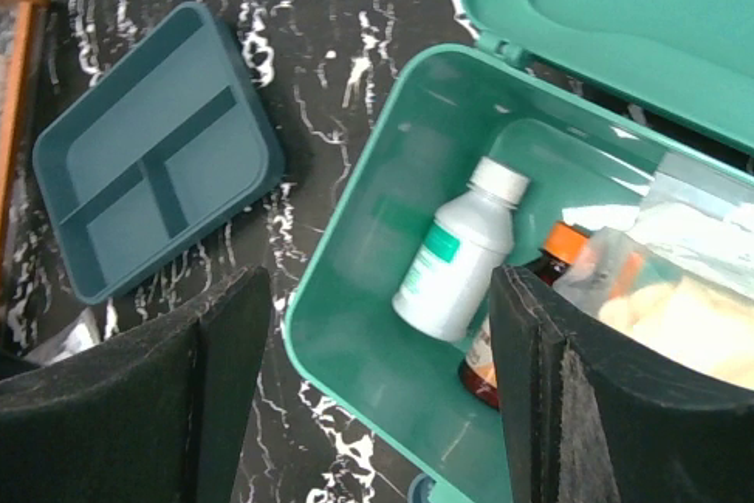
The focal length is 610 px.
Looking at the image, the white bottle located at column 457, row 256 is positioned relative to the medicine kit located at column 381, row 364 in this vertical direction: up.
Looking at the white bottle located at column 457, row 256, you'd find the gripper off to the left in this shot.
